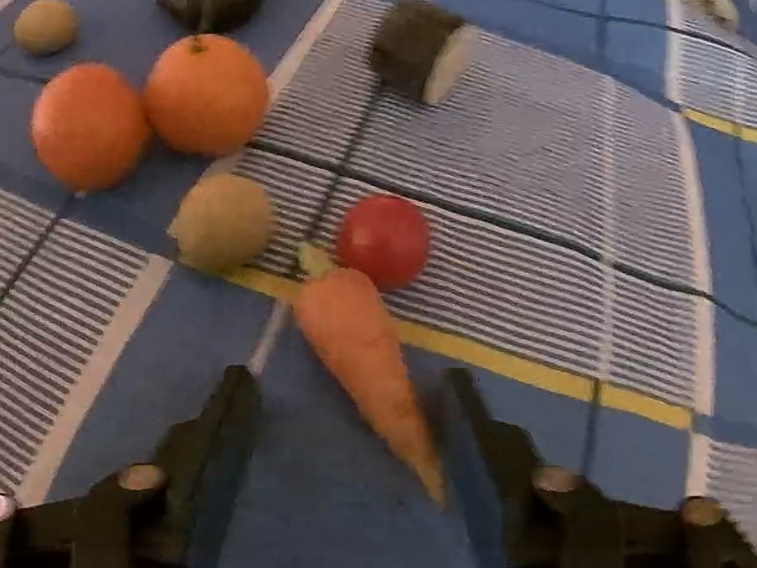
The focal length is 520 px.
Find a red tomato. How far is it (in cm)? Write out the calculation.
Pixel: (383, 240)
Edges: (345, 211), (425, 267)
Apparent span = √((425 - 345)² + (267 - 211)²) = 98 px
Actual span ≈ 2.5 cm
Depth = focal length · actual span / apparent span = 520 · 2.5 / 98 = 13.3 cm
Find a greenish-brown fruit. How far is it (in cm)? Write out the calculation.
Pixel: (224, 219)
Edges: (201, 271), (247, 178)
Apparent span = √((247 - 201)² + (271 - 178)²) = 104 px
Actual span ≈ 2.8 cm
Depth = focal length · actual span / apparent span = 520 · 2.8 / 104 = 14.0 cm
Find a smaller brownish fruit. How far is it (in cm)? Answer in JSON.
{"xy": [45, 25], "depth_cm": 17.8}
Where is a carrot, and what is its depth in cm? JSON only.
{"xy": [365, 361], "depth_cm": 11.8}
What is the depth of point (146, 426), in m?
0.115
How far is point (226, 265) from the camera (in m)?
0.137
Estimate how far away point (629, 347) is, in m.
0.139
